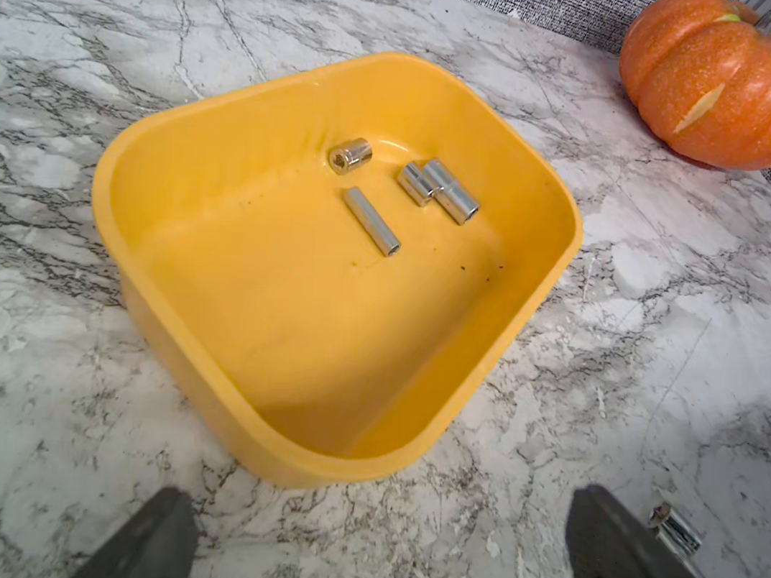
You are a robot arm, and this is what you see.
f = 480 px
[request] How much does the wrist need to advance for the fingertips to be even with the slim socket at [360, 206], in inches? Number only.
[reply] 7.7
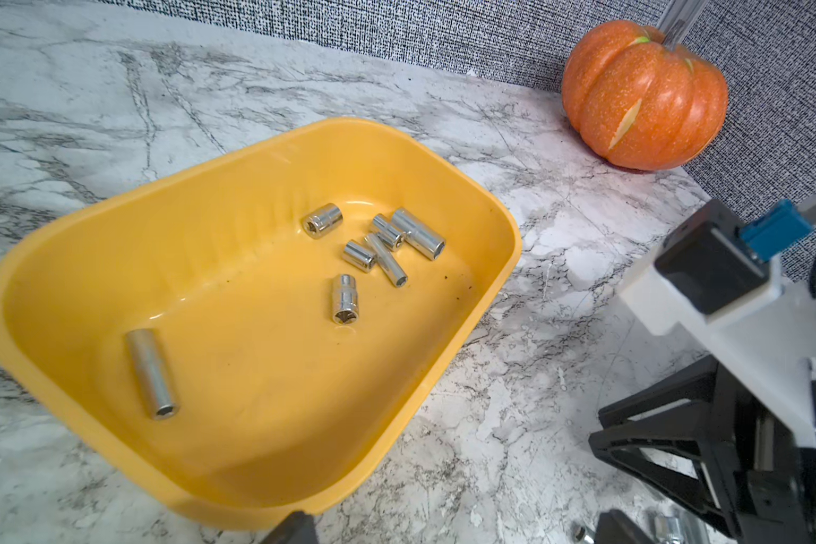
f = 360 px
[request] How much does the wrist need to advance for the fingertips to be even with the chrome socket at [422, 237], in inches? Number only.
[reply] 8.2
